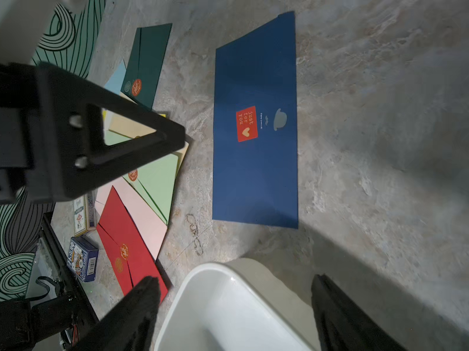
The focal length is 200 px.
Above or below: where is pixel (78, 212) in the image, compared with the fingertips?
above
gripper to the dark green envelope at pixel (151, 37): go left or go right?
left
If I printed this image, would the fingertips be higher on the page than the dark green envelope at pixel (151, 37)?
no
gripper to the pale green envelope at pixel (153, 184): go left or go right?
left
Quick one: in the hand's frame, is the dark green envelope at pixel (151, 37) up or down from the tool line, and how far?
up by 13.3 centimeters
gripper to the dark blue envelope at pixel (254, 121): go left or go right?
right
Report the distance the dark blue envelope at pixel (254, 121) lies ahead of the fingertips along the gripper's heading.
16.3 centimeters
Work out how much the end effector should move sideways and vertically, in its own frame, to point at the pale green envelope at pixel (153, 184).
left by 12.6 centimeters / down by 6.6 centimeters
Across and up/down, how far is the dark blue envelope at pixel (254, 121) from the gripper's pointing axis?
right by 2.4 centimeters / up by 3.7 centimeters
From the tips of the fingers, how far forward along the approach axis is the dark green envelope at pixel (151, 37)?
34.5 centimeters
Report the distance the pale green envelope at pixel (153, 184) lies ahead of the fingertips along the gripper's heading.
20.7 centimeters
